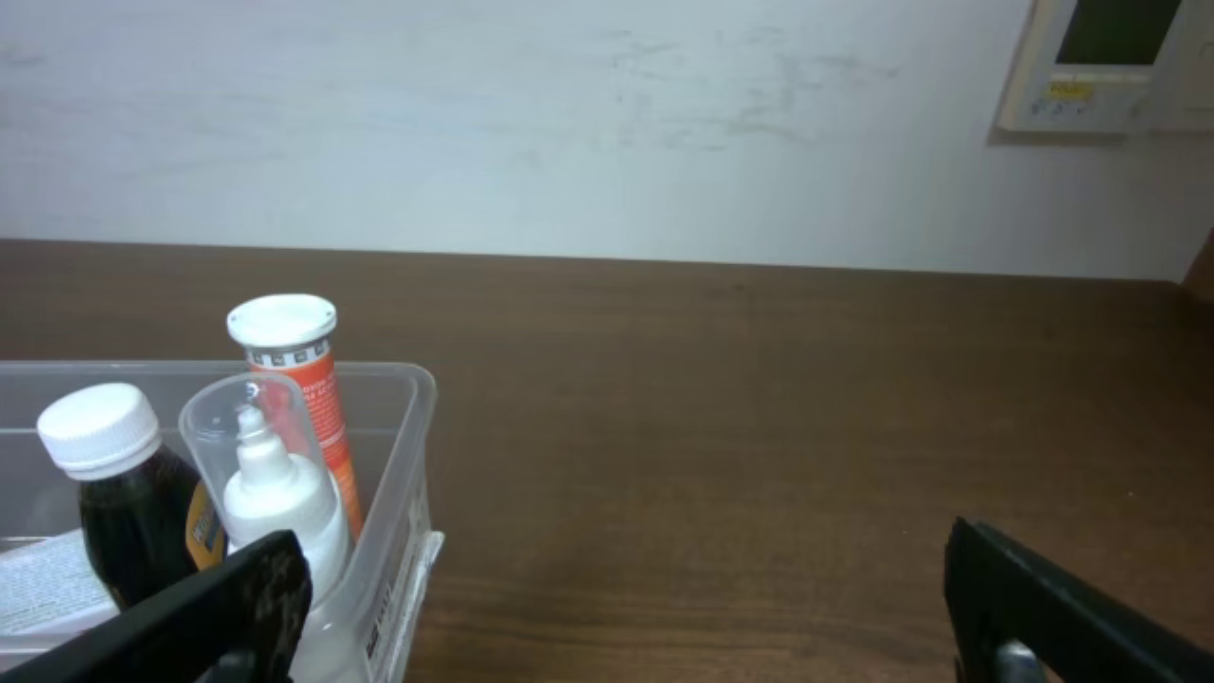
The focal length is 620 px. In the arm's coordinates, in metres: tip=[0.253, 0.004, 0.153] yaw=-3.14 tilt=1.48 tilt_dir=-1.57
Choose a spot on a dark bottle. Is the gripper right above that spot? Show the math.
Dark bottle: pixel (148, 520)
Spot straight below the gripper: below the picture
Error right in the picture: about -0.161 m
Error up in the picture: about 0.089 m
Picture right, in the arm's axes = (cos(yaw), sin(yaw)) = (cos(-3.14), sin(-3.14)) = (-1.000, -0.002)
Picture up, in the arm's axes = (-sin(yaw), cos(yaw)) = (0.002, -1.000)
Move = error right * picture right + error up * picture up = -0.161 * (-1.000, -0.002) + 0.089 * (0.002, -1.000) = (0.161, -0.089) m
Goal = tip + move = (0.253, 0.004) + (0.161, -0.089) = (0.414, -0.085) m
Length of the move = sqrt(0.161^2 + (-0.089)^2) = 0.184 m
Lined up (within 0.02 m)? 0.184 >= 0.02, so no
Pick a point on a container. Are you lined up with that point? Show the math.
Container: pixel (399, 534)
Spot straight below the gripper: below the picture
Error right in the picture: about -0.068 m
Error up in the picture: about 0.081 m
Picture right, in the arm's axes = (cos(yaw), sin(yaw)) = (cos(-3.14), sin(-3.14)) = (-1.000, -0.002)
Picture up, in the arm's axes = (-sin(yaw), cos(yaw)) = (0.002, -1.000)
Move = error right * picture right + error up * picture up = -0.068 * (-1.000, -0.002) + 0.081 * (0.002, -1.000) = (0.068, -0.081) m
Goal = tip + move = (0.253, 0.004) + (0.068, -0.081) = (0.321, -0.077) m
Length of the move = sqrt(0.068^2 + (-0.081)^2) = 0.106 m
Lined up (within 0.02 m)? 0.106 >= 0.02, so no
